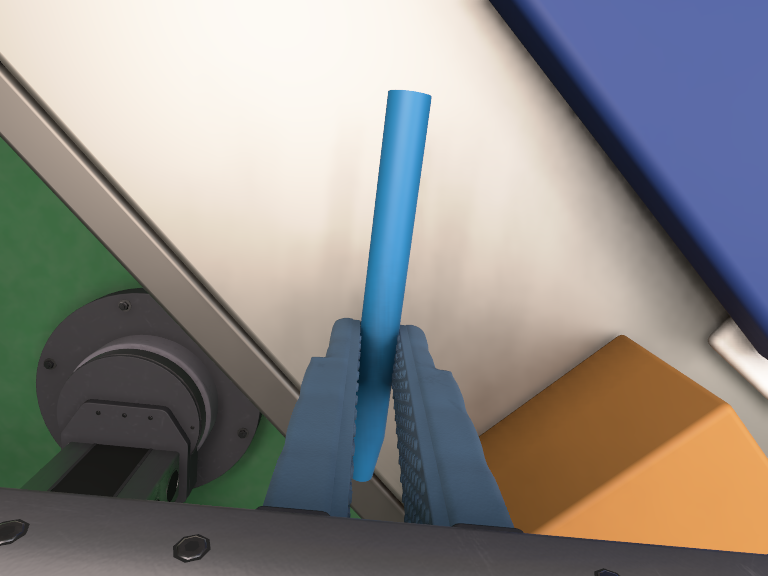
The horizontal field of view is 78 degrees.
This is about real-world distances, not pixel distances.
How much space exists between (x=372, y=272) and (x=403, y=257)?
13 mm

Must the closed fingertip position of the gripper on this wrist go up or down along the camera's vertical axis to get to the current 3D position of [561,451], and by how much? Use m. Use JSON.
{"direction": "down", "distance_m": 0.065}

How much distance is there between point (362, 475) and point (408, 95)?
0.155 metres

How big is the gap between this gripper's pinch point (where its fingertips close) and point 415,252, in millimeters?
106

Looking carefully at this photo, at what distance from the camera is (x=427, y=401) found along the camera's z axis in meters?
0.137

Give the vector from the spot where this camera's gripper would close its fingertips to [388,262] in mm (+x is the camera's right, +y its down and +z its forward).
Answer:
(5, -36, -25)

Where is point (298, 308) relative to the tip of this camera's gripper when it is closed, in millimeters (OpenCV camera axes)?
(-51, -13, 98)

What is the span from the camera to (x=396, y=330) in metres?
0.192

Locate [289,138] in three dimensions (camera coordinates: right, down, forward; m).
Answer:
(-0.055, -0.087, 0.279)

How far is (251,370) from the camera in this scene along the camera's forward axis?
31.4 centimetres

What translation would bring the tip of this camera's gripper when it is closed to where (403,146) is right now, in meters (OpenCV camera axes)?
(0.010, -0.076, -0.036)

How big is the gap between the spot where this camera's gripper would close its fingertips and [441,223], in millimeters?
116

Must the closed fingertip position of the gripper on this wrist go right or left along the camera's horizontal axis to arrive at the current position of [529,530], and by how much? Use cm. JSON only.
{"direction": "right", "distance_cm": 7.6}

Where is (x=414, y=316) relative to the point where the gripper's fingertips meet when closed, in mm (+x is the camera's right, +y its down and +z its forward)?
(23, -7, 102)

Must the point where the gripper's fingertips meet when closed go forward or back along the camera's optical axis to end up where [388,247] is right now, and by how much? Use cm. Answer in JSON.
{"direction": "back", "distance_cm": 2.7}

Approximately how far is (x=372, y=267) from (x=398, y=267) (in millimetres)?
10

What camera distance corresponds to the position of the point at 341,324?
193mm

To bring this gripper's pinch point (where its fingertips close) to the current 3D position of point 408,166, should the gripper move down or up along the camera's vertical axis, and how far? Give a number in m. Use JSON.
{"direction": "up", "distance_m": 0.070}

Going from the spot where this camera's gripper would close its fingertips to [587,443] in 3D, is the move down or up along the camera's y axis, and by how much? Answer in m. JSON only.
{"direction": "down", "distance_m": 0.058}

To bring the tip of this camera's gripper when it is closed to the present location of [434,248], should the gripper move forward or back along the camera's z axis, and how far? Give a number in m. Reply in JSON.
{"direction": "forward", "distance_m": 0.091}
